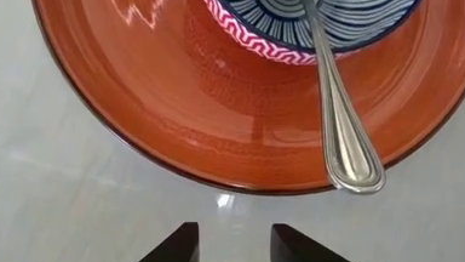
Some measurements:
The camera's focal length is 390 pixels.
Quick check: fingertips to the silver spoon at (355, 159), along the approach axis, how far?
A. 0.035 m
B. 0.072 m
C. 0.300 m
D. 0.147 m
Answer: A
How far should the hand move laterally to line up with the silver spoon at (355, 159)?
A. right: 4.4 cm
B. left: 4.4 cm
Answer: A
